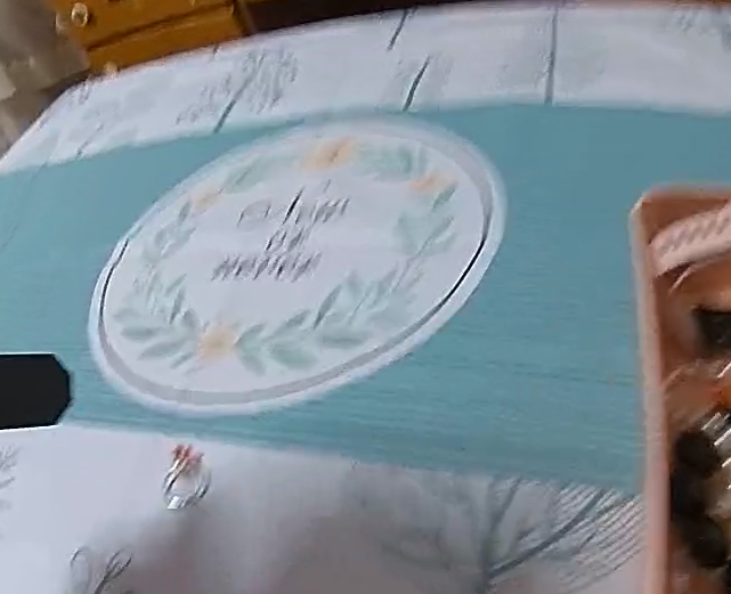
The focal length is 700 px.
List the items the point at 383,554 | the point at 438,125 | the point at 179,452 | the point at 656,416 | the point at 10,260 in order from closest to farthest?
the point at 656,416
the point at 383,554
the point at 179,452
the point at 438,125
the point at 10,260

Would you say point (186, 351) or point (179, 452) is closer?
point (179, 452)

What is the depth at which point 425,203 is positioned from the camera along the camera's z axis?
32.6cm

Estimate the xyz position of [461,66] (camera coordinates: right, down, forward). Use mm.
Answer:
(62, -147, 424)

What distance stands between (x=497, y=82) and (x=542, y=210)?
0.130 metres

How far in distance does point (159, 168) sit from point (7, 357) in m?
0.296

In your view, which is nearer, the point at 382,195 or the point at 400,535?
the point at 400,535

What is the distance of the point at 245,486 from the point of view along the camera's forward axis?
0.768ft

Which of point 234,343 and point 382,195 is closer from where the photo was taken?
point 234,343

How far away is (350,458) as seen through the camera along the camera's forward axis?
232 millimetres

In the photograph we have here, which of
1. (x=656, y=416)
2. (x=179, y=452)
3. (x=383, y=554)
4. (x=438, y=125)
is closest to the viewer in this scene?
(x=656, y=416)

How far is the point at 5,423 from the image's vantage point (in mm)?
155

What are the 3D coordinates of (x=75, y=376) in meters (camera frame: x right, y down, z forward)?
(-0.134, 0.034, 0.305)

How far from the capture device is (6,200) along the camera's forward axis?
1.613 feet

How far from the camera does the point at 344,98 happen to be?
42.8 centimetres

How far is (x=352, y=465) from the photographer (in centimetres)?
22.9

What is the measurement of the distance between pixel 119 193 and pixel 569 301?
0.963 ft

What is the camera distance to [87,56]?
1173 mm

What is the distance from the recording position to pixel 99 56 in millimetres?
1163

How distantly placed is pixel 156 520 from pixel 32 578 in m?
0.057

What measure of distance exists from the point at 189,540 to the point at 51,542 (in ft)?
0.209

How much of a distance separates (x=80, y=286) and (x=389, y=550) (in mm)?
243

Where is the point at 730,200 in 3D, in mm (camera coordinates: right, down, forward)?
(123, -39, 214)
